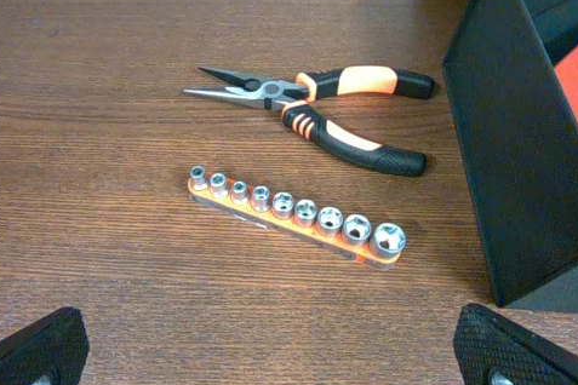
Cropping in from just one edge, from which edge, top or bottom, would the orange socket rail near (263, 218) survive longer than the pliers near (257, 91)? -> Top.
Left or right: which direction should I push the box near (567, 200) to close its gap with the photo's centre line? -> Left.
